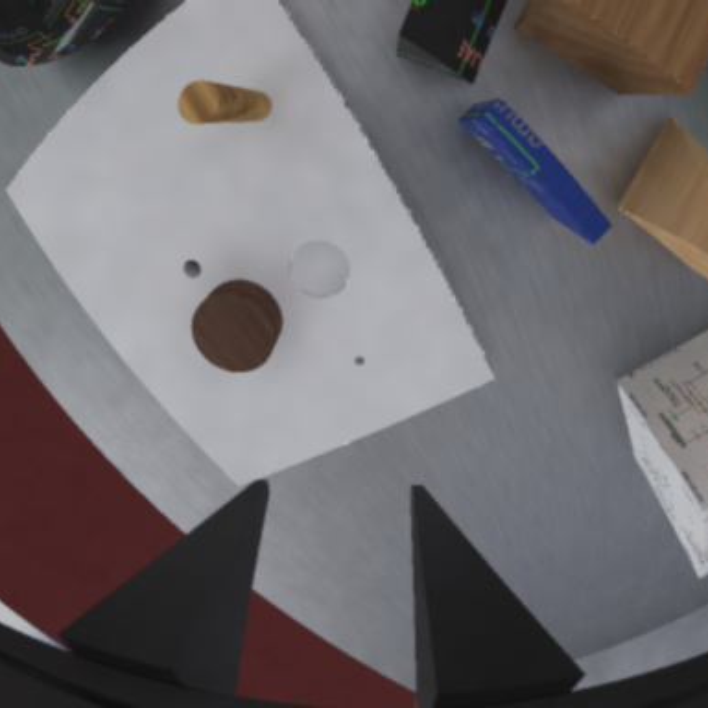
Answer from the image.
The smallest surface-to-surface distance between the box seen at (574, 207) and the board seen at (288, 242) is 0.033 m.
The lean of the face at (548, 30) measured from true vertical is 0 deg.
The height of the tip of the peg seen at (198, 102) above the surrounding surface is 0.053 m.
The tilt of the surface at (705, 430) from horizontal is 90 deg.
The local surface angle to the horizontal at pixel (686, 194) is 90 deg.
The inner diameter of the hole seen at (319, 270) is 0.024 m.
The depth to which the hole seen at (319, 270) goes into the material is 0.004 m.
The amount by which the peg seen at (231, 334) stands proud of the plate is 0.015 m.
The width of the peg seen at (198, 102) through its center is 0.012 m.
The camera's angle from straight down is 30 deg.
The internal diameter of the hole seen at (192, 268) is 0.008 m.
